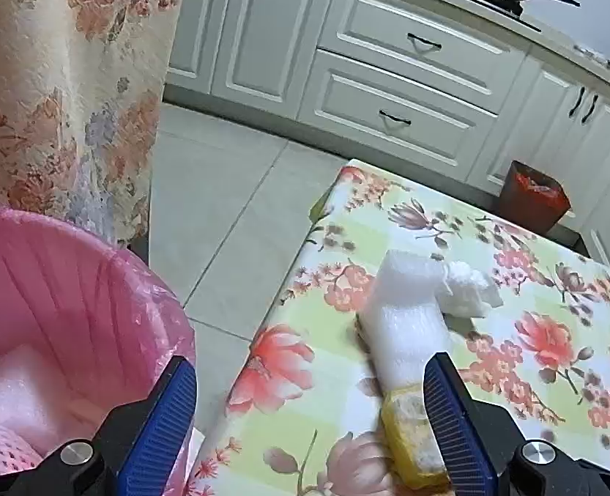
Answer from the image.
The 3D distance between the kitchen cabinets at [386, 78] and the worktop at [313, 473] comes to 1.6m.
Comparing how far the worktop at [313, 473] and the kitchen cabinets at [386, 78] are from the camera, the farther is the kitchen cabinets.
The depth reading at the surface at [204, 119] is 1.8m.
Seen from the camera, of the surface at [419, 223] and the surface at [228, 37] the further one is the surface at [228, 37].
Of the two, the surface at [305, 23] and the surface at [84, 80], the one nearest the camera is the surface at [84, 80].
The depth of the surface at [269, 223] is 1.4m.
